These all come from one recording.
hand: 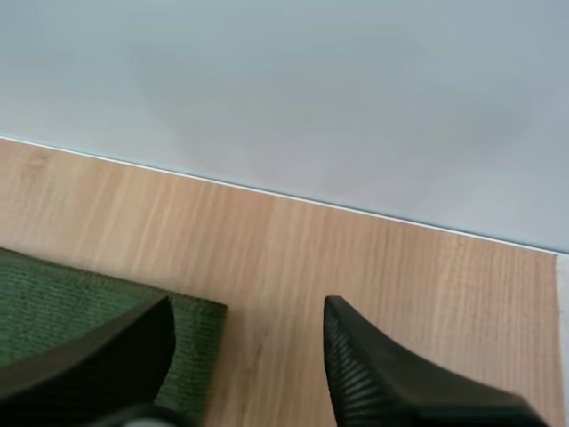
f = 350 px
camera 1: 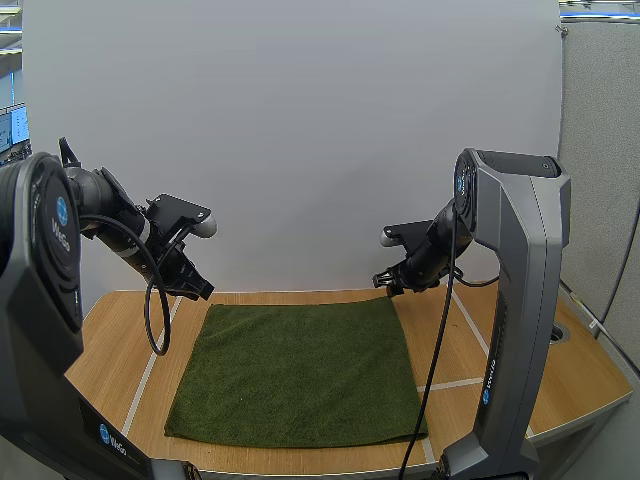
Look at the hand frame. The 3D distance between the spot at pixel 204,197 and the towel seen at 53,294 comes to 8.0 cm.
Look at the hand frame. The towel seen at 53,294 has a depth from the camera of 15.4 cm.
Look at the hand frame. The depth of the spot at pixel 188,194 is 17.3 cm.
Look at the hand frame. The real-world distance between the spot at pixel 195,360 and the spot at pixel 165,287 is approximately 3.5 cm.
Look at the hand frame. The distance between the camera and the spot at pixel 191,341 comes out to 14.6 cm.
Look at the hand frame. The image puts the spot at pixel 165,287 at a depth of 15.6 cm.
